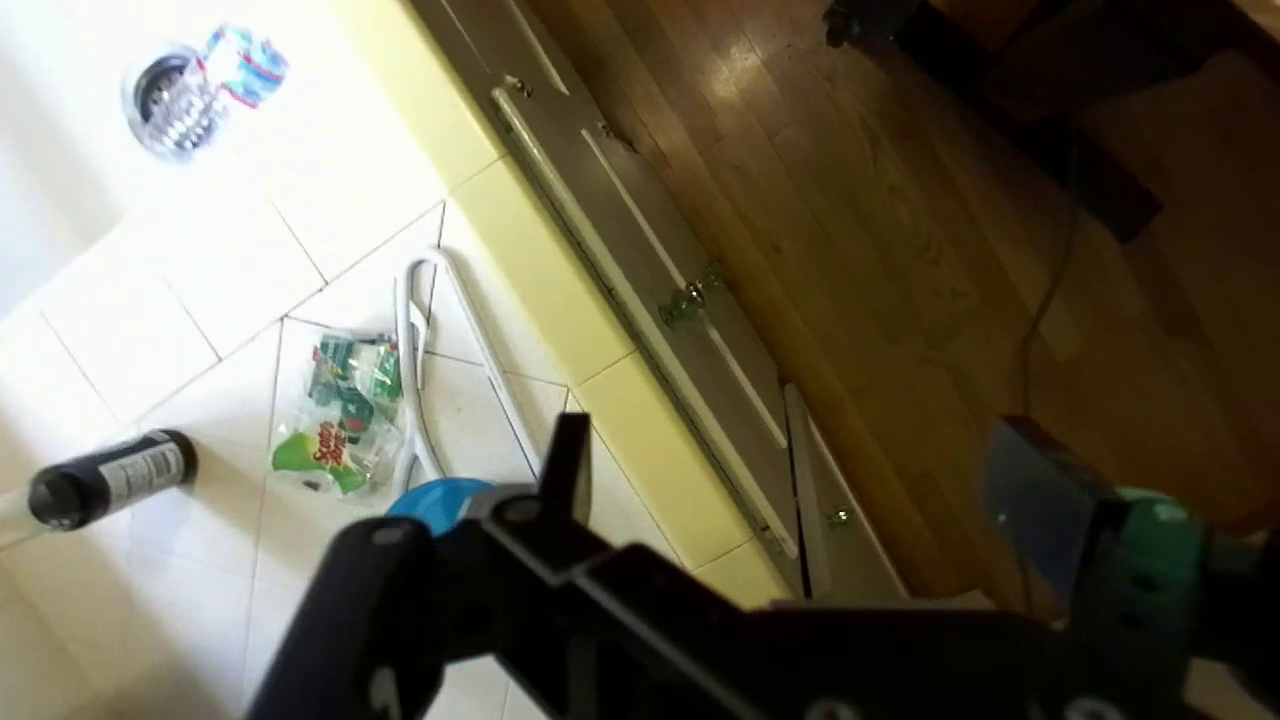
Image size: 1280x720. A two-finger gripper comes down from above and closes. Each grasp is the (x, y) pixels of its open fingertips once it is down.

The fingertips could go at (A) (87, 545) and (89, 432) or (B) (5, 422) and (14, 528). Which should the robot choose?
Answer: A

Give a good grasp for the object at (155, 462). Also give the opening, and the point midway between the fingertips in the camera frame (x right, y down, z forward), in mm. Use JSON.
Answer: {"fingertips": [[68, 443], [110, 532]], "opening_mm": 65, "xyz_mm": [-375, 85, 495]}

